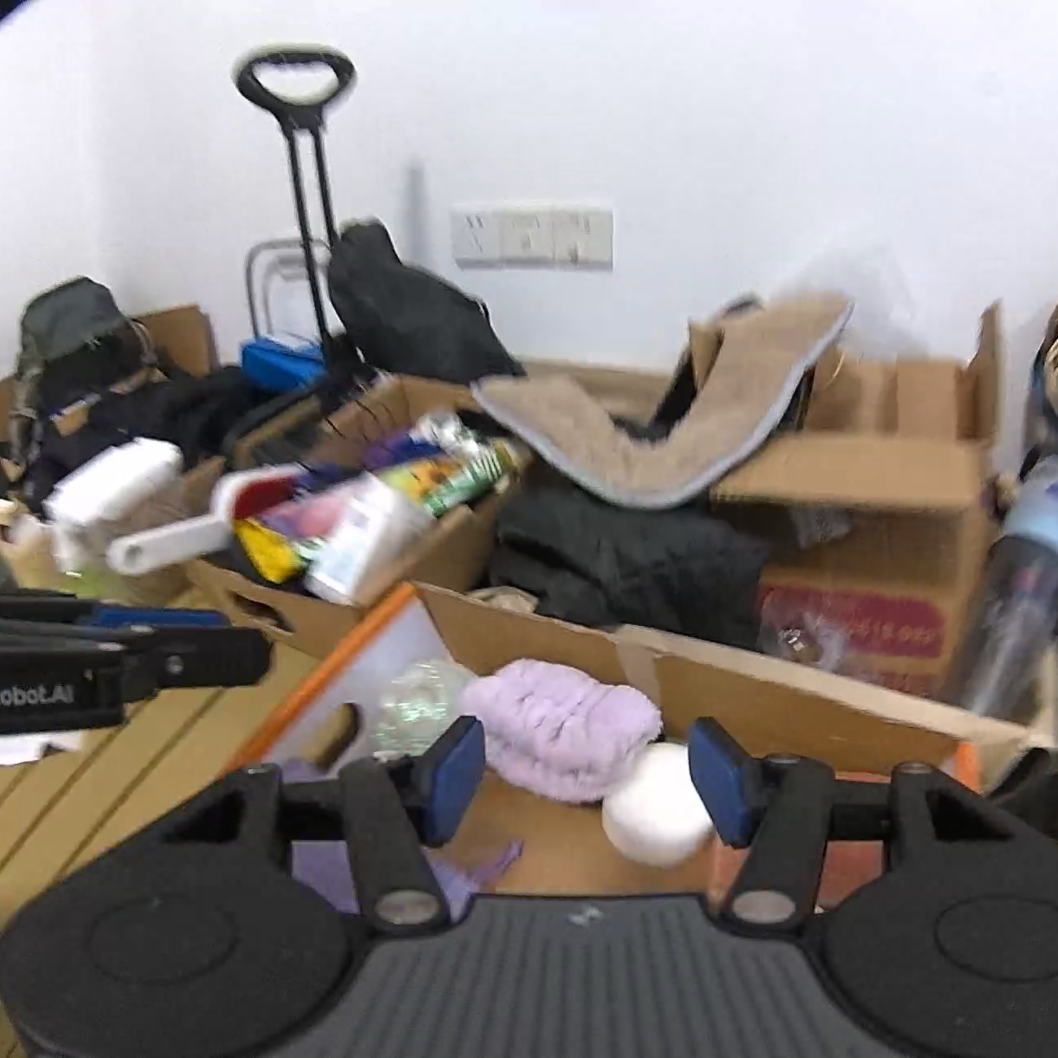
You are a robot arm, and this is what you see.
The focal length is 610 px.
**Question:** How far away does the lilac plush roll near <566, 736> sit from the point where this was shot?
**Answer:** 11.2 in

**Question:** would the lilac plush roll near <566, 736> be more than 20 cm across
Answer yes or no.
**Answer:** No

